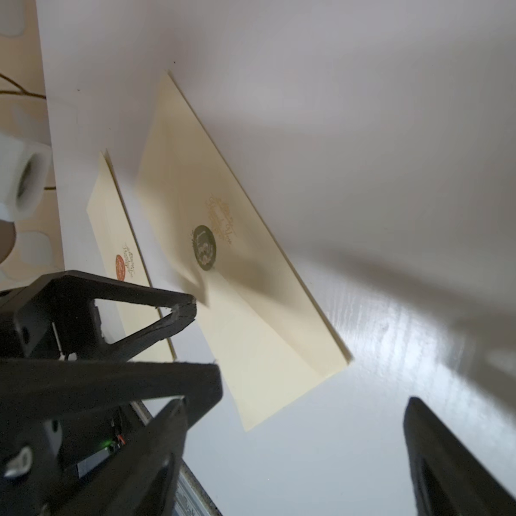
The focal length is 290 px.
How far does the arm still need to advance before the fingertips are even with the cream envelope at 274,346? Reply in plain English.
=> Moving straight along its axis, the tool tip reaches the level of the cream envelope at 274,346 after 6.6 cm.
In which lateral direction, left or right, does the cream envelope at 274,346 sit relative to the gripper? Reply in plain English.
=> Relative to my fingers, the cream envelope at 274,346 is on my left.
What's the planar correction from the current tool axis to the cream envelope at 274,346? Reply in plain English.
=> Aligning the claw with the cream envelope at 274,346 in the gripper's own frame takes 1.1 cm left and 3.3 cm down.
